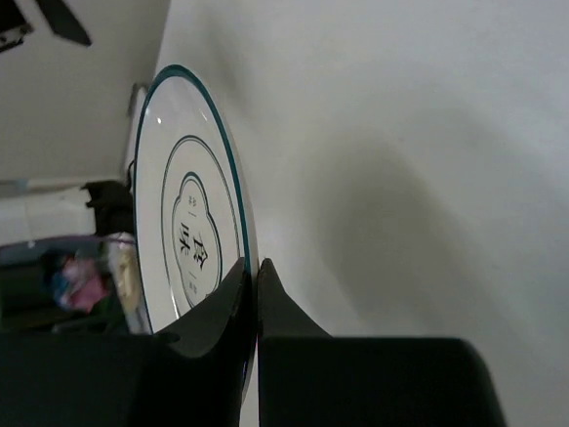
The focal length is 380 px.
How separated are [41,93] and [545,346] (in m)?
0.867

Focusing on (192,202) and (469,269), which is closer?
(192,202)

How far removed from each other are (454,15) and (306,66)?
153mm

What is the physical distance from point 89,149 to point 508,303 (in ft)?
2.952

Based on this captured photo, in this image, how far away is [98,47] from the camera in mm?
722

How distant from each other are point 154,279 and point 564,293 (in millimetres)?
249

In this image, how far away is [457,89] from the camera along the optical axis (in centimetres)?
26.4

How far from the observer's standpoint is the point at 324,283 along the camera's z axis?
0.387 m

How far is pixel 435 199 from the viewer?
0.283 meters

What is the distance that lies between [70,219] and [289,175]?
0.356 meters

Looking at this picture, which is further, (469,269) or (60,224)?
(60,224)

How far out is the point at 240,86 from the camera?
0.486m

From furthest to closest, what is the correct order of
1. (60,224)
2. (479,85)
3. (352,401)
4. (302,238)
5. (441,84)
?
(60,224)
(302,238)
(441,84)
(479,85)
(352,401)

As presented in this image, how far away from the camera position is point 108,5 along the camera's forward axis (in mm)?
679

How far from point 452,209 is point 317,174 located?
14.5 cm

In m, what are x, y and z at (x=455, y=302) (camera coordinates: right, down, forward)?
(0.123, 0.064, 0.276)

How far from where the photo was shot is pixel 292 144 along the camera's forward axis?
1.350ft

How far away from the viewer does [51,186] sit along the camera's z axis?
35.30 inches

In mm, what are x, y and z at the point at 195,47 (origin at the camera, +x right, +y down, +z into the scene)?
(-135, -252, 581)

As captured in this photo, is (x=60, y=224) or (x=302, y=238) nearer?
(x=302, y=238)

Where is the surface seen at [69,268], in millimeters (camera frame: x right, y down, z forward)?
(-1384, 352, 2399)

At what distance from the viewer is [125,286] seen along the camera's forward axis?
3.075ft

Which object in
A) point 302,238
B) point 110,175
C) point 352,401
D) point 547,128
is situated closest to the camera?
point 352,401
